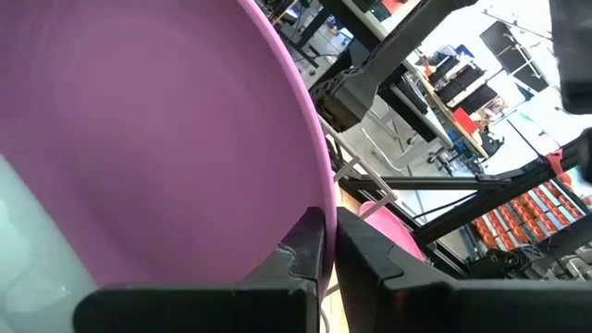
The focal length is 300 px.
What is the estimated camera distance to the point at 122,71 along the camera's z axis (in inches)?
5.18

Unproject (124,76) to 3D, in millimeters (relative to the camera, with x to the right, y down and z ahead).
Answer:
(-77, -41, 132)

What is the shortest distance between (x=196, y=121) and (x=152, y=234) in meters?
0.067

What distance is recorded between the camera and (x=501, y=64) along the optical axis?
4169 millimetres

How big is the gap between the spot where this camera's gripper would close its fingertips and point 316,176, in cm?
1.7

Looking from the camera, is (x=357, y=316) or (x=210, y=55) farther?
(x=210, y=55)

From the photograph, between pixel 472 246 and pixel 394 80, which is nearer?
pixel 394 80

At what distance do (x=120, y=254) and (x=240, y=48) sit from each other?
129 mm

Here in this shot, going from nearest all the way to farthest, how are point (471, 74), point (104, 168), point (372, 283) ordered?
point (372, 283)
point (104, 168)
point (471, 74)

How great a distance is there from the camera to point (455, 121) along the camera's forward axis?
309.6 centimetres

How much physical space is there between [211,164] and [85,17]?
0.264 ft

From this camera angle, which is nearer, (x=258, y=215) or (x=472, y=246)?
(x=258, y=215)

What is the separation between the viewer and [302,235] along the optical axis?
0.080 metres

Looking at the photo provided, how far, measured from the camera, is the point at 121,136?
0.469 ft

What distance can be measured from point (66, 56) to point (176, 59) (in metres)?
0.055

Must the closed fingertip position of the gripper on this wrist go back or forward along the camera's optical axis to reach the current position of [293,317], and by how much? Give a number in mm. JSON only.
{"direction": "back", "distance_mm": 73}

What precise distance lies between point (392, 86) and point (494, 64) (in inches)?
162.98

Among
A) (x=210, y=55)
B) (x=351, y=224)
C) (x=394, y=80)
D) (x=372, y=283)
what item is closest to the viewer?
(x=372, y=283)

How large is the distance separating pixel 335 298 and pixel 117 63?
1.208 feet

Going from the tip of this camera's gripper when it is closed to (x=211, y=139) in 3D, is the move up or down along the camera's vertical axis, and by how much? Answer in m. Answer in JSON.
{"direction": "up", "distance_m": 0.032}

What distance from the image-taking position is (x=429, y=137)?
3.837 feet

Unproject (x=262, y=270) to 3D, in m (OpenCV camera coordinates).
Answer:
(-0.008, 0.021, 0.062)

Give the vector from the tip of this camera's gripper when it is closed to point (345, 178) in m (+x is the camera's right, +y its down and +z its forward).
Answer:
(0.084, -0.002, 0.493)

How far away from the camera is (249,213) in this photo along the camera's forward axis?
0.437 ft

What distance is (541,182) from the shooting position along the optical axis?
55.4 cm

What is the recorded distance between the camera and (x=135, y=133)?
0.461ft

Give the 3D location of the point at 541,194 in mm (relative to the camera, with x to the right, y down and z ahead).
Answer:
(2740, 286, 3341)
